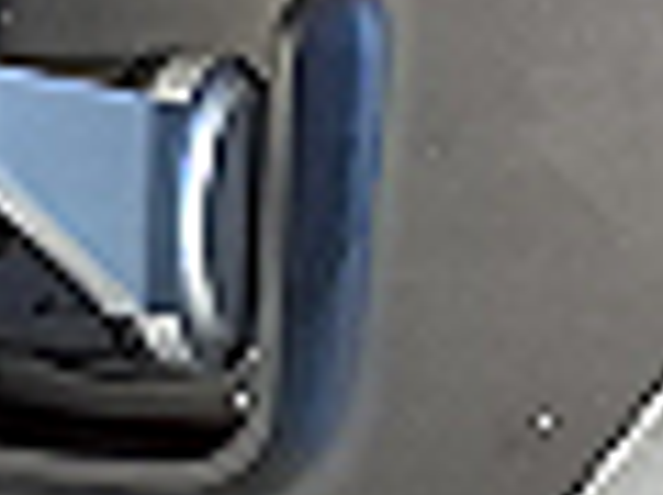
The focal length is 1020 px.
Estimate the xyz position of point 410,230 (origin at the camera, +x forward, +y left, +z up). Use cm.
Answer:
(40.2, -3.1, 0.6)

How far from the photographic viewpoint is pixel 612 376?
0.374 m

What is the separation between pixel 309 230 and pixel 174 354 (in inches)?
2.82

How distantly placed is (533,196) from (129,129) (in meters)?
0.156

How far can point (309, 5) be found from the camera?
1.319ft

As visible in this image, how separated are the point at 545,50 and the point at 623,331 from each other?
0.113 m

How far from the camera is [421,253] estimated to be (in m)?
0.400

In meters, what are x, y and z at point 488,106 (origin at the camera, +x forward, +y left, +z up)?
(0.402, -0.061, 0.055)

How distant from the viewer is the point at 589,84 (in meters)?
0.394

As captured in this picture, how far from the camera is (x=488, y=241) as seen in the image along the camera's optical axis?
393 millimetres

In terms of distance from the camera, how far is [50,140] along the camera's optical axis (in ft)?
1.036

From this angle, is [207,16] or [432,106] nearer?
[432,106]

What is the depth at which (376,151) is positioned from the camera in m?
0.409

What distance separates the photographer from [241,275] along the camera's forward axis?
37.4cm

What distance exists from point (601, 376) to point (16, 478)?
0.257 metres

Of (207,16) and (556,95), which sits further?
(207,16)

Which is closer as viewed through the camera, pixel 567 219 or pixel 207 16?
pixel 567 219

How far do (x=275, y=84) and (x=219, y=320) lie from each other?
3.62 inches

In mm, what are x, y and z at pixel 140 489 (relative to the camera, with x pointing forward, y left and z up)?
(420, 80, -102)

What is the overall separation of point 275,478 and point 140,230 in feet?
0.394

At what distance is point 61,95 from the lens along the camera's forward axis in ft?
1.044
